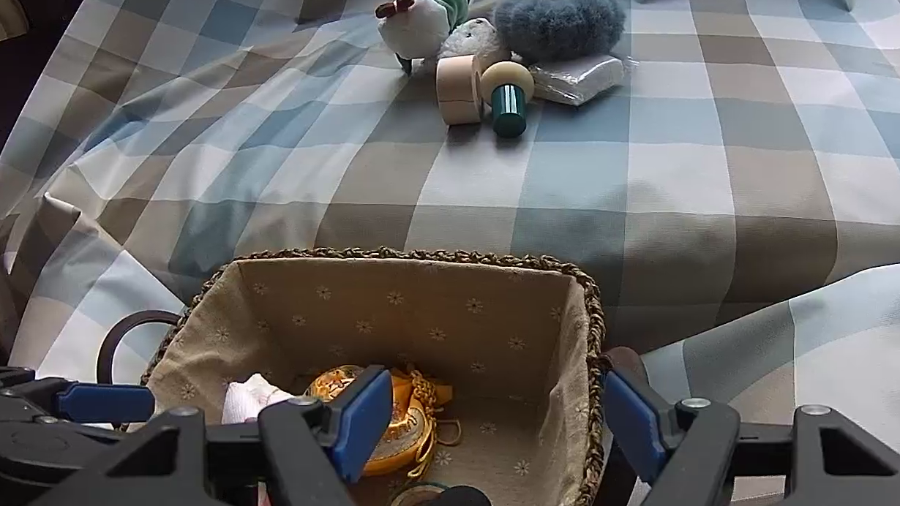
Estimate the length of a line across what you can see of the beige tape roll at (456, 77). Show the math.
Physical size ~ 4.6 cm
Opposite edges: (455, 57), (461, 123)
Size in the image = sqrt((461 - 455)**2 + (123 - 57)**2) = 66 px
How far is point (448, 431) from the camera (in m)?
0.308
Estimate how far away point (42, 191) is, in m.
0.409
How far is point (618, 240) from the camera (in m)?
0.291
